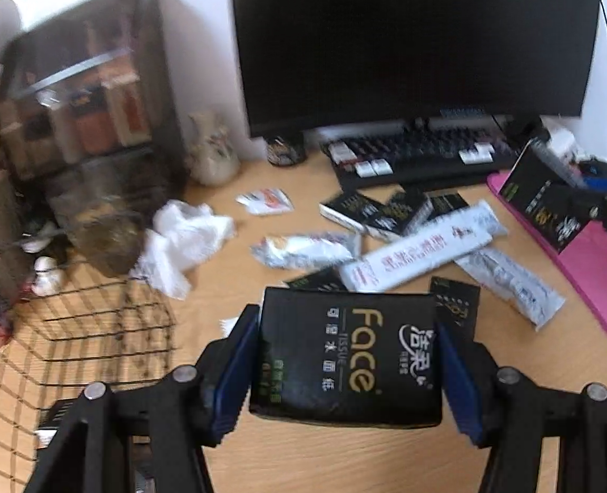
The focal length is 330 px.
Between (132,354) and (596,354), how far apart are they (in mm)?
434

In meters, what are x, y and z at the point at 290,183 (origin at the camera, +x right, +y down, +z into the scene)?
(-0.019, -0.089, 0.455)

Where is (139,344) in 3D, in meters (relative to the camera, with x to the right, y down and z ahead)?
(-0.159, 0.095, 0.273)

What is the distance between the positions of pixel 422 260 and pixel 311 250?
10.6 centimetres

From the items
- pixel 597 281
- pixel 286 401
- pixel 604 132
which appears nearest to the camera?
pixel 286 401

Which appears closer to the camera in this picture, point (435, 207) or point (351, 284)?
point (351, 284)

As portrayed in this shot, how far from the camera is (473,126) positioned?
1.707ft

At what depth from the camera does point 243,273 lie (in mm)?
332

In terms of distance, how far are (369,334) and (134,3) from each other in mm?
419

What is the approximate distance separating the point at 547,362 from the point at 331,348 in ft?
0.758

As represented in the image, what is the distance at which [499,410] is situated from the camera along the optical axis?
63 millimetres

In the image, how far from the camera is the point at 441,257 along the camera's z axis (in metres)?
0.278

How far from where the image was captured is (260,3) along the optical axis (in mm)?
247

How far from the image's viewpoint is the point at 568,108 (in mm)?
363

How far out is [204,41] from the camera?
1.270ft

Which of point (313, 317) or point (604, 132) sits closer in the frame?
point (313, 317)

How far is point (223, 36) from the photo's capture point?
0.388 metres

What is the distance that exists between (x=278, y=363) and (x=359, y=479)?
143 millimetres

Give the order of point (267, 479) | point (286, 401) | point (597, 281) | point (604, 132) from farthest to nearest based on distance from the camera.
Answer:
point (604, 132), point (597, 281), point (267, 479), point (286, 401)

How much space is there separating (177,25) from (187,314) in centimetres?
39.2

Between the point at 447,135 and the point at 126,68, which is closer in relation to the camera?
the point at 126,68

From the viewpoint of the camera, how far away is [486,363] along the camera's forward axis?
0.256ft

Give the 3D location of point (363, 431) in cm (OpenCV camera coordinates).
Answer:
(3.9, 13.3, 20.1)
